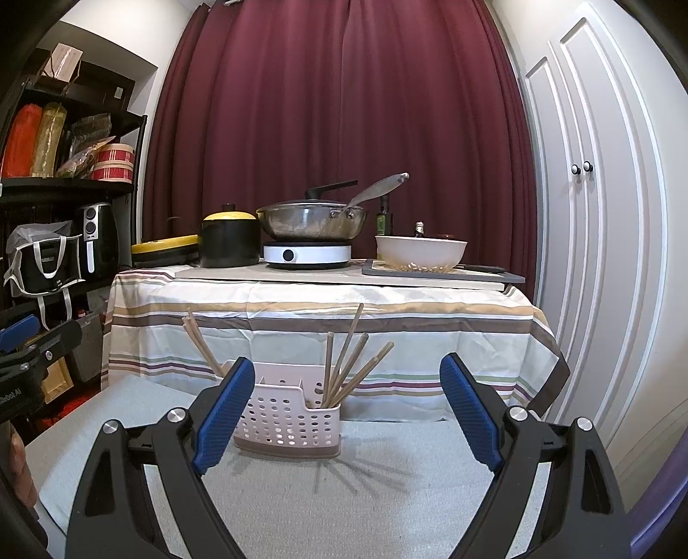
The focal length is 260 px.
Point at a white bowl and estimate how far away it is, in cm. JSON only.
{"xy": [402, 253], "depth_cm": 58.4}
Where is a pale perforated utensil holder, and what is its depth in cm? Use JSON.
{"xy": [278, 424], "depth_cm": 35.2}
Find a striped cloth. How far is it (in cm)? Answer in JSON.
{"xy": [502, 338], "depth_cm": 47.9}
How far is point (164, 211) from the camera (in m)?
1.01
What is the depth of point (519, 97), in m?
0.68
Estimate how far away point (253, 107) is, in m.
0.95
